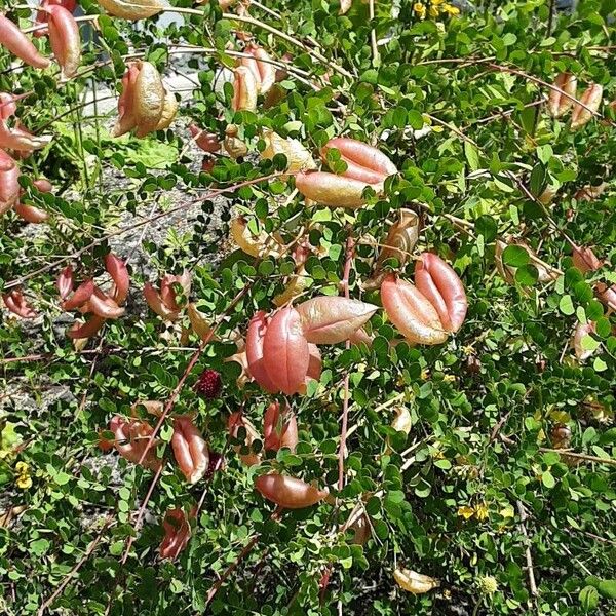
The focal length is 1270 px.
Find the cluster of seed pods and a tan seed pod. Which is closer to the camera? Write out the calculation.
Cluster of seed pods: at (300, 340), depth ≈ 76.1 cm
Tan seed pod: at (148, 99), depth ≈ 84.3 cm
Compare the depths: 76.1 < 84.3
Answer: cluster of seed pods
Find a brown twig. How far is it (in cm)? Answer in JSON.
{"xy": [346, 375], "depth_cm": 84.1}
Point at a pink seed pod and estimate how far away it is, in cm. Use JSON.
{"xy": [285, 351], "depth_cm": 76.0}
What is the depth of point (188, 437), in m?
0.90
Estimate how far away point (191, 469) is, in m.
0.89
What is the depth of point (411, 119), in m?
0.83
